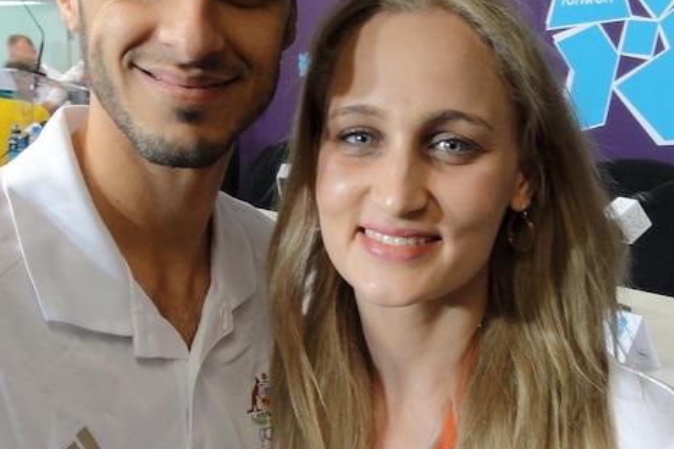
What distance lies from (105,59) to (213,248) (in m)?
0.32

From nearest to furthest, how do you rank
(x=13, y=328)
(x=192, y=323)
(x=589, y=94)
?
(x=13, y=328)
(x=192, y=323)
(x=589, y=94)

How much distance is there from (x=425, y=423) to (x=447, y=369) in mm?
76

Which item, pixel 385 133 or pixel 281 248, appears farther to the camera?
pixel 281 248

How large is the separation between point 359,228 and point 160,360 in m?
0.28

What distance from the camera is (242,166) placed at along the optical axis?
21.4 feet

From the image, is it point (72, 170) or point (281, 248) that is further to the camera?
point (281, 248)

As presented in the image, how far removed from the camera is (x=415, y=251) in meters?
1.05

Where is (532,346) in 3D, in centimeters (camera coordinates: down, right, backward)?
(15, 25, -116)

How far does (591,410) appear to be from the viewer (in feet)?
3.54

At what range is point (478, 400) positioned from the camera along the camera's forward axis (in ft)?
3.70

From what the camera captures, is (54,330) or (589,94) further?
(589,94)

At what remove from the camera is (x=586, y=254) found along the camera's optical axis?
1.18 meters

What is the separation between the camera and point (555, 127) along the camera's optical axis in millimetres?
1146

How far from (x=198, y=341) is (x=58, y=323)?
180mm

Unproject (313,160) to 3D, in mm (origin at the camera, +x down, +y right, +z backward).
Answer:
(-88, -33, -1222)

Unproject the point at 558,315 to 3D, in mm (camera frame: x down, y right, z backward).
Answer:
(116, 282, -1172)

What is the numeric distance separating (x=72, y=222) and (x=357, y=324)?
440 millimetres

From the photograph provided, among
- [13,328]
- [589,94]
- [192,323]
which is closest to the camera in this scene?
[13,328]

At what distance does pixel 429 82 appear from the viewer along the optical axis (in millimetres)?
1050

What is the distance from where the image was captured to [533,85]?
109 cm

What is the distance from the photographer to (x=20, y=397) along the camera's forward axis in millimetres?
937

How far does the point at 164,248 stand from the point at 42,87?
3054mm
